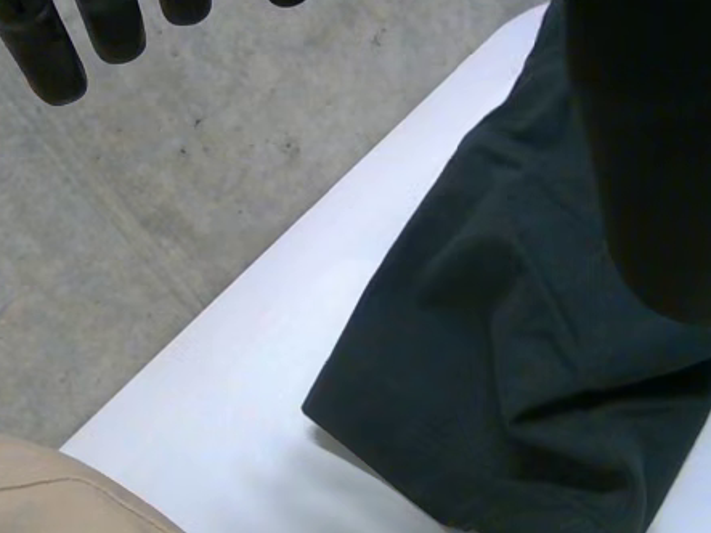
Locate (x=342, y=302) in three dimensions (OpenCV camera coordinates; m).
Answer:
(-0.011, 0.028, 0.508)

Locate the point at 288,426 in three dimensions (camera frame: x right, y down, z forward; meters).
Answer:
(-0.044, 0.103, 0.410)

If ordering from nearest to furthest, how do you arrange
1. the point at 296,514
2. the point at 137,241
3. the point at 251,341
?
the point at 296,514 < the point at 251,341 < the point at 137,241

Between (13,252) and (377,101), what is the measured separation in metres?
0.487

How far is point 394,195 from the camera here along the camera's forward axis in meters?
0.643

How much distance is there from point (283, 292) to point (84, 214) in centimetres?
22.9

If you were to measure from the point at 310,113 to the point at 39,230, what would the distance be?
350mm

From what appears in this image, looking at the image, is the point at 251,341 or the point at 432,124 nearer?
the point at 251,341

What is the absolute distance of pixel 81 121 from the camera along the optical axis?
0.628 metres

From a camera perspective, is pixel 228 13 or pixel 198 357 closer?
pixel 198 357

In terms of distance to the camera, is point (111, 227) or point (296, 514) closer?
point (296, 514)

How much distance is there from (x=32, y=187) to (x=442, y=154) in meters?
0.416

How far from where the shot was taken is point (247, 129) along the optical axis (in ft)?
2.411

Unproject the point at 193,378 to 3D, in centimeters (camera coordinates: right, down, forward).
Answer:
(-14.8, 10.1, 56.8)

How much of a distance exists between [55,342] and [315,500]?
1.323ft

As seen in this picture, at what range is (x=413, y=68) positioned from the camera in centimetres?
87.1

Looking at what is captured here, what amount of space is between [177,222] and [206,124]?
11.8cm

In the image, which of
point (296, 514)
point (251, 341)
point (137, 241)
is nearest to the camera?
point (296, 514)

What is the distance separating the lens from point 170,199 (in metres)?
0.685

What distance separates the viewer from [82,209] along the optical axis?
632 mm

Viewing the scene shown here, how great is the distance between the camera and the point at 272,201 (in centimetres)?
75.6

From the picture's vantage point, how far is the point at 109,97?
0.643 metres

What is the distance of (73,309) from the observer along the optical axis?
63.1 cm
